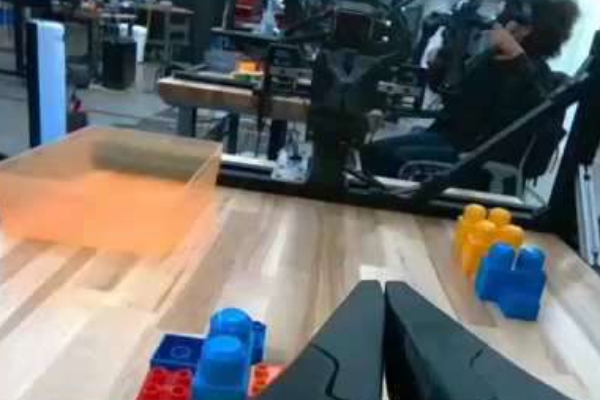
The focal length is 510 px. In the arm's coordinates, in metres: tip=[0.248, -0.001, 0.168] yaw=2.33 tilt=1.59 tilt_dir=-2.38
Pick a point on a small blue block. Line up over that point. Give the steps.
Small blue block: pixel (221, 370)
Where the gripper would land: below the picture
Offset right in the picture ≈ -0.062 m
Offset up in the picture ≈ 0.155 m
Picture right, in the arm's axes = (cos(yaw), sin(yaw)) = (cos(2.33), sin(2.33)) = (-0.688, 0.725)
Picture up, in the arm's axes = (-sin(yaw), cos(yaw)) = (-0.725, -0.688)
Move = offset right × picture right + offset up × picture up = -0.062 × (-0.688, 0.725) + 0.155 × (-0.725, -0.688) = (-0.070, -0.152) m
Goal = tip + move = (0.248, -0.001) + (-0.070, -0.152) = (0.178, -0.153) m
Length of the move = √((-0.070)² + (-0.152)²) = 0.167 m
Lined up to begin with (within 0.02 m)? 0.167 ≥ 0.02, so no
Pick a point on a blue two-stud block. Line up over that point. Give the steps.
Blue two-stud block: pixel (510, 283)
Where the gripper would land: below the picture
Offset right in the picture ≈ 0.185 m
Offset up in the picture ≈ 0.378 m
Picture right, in the arm's axes = (cos(yaw), sin(yaw)) = (cos(2.33), sin(2.33)) = (-0.688, 0.725)
Picture up, in the arm's axes = (-sin(yaw), cos(yaw)) = (-0.725, -0.688)
Move = offset right × picture right + offset up × picture up = 0.185 × (-0.688, 0.725) + 0.378 × (-0.725, -0.688) = (-0.401, -0.126) m
Goal = tip + move = (0.248, -0.001) + (-0.401, -0.126) = (-0.153, -0.127) m
Length of the move = √((-0.401)² + (-0.126)²) = 0.420 m
Lined up to begin with (within 0.02 m)? 0.420 ≥ 0.02, so no
